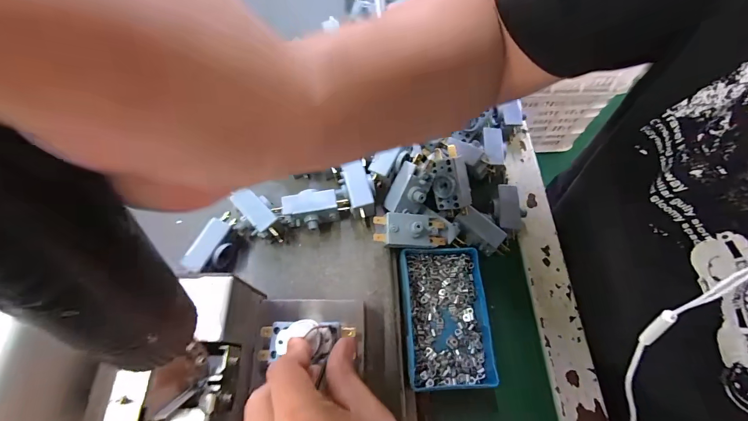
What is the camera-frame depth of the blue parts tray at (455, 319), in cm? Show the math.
Opposite edges: (442, 248), (455, 389)
True size parallel to the image plane ≈ 12.3 cm
Apparent size = √((455 − 442)² + (389 − 248)²) = 142 px
Focal length ≈ 350 px
Depth = focal length × true size ÷ apparent size = 350 × 12.3 ÷ 142 = 30.3 cm
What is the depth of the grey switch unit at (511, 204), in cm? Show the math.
Opposite edges: (508, 184), (510, 230)
True size parallel to the image plane ≈ 4.5 cm
Apparent size = √((510 − 508)² + (230 − 184)²) = 46 px
Depth = focal length × true size ÷ apparent size = 350 × 4.5 ÷ 46 = 34.2 cm
